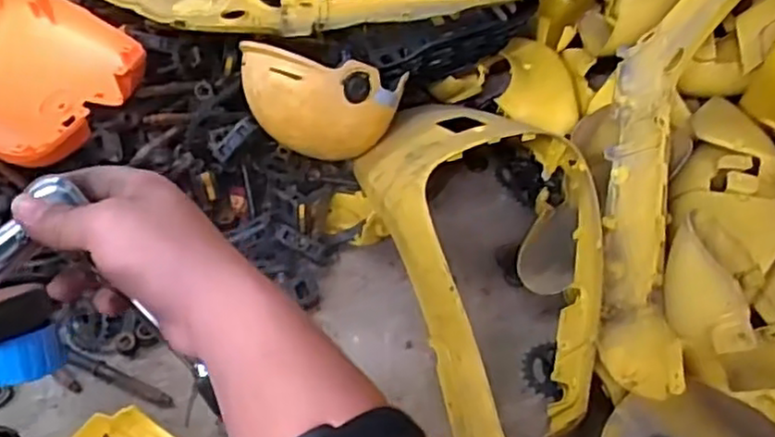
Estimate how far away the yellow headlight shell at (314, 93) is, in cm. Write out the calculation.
Edge pixels: (240, 75), (399, 105)
Real span ~ 22.9 cm
Apparent span = sqrt((399 - 240)**2 + (105 - 75)**2) = 162 px
Focal length ~ 710 px
Distance from the camera = focal length * real span / apparent span = 710 * 22.9 / 162 = 100.4 cm
